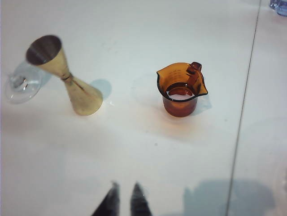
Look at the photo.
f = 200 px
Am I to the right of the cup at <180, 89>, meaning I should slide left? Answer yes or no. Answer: No.
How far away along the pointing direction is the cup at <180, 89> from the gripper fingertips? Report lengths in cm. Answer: 21.7 cm.
